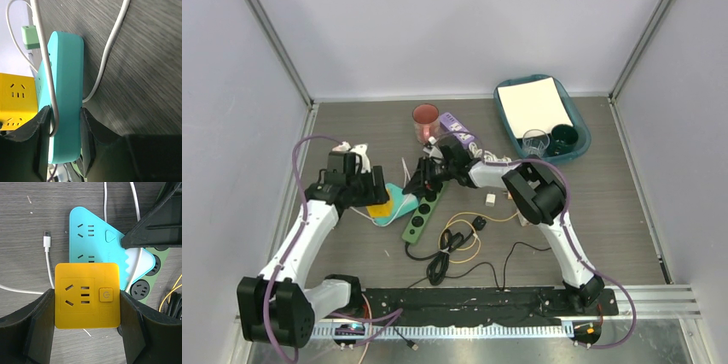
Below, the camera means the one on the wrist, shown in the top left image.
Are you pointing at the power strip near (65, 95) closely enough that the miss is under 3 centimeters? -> yes
